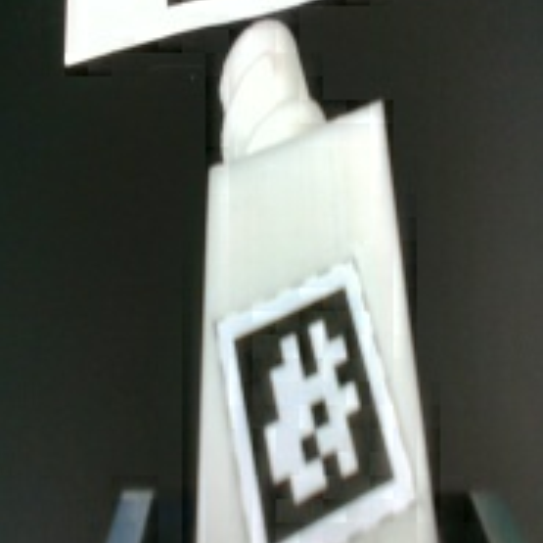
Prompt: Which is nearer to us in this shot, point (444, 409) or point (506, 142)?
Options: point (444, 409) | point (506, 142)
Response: point (444, 409)

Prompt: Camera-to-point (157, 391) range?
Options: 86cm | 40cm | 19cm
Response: 19cm

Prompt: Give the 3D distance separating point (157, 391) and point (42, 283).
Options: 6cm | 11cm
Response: 6cm

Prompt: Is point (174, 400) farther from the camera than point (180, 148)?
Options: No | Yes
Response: No

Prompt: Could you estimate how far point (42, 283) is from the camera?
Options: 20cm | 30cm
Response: 20cm

